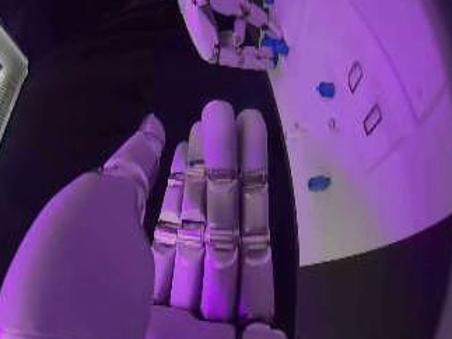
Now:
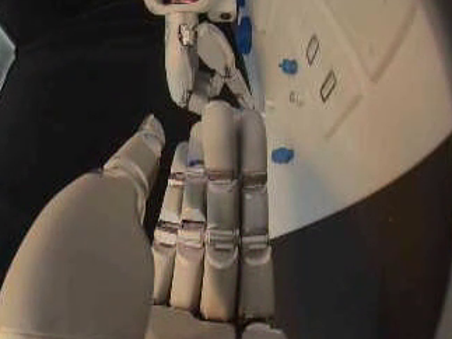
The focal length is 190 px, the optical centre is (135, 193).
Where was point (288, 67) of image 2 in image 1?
[326, 91]
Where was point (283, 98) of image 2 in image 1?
[319, 123]
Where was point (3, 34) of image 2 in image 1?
[15, 49]
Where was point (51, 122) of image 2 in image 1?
[65, 138]
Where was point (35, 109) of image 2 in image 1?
[49, 125]
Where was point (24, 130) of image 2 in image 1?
[38, 146]
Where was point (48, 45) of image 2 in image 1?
[60, 60]
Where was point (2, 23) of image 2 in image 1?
[14, 38]
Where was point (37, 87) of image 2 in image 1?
[50, 102]
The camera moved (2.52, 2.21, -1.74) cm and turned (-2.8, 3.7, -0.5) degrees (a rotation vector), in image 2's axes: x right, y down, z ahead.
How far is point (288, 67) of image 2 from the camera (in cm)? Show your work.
Match in image 1: (326, 91)
Lens distortion: too large to triangulate
Depth ≈ 15.4 cm
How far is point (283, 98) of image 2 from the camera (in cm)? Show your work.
Match in image 1: (319, 123)
Lens distortion: too large to triangulate
Depth ≈ 18.9 cm
